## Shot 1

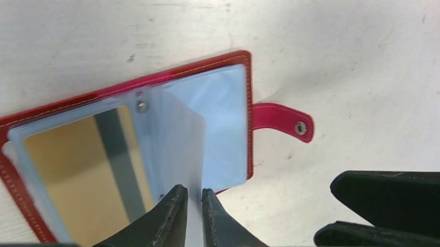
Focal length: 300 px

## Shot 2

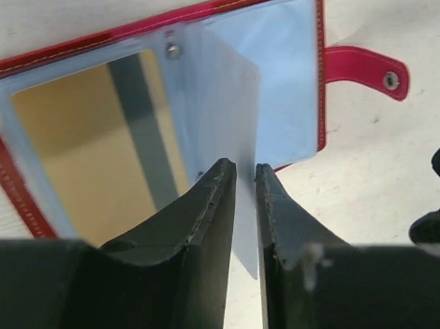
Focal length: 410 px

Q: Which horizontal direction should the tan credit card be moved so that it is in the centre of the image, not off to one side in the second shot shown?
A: Right
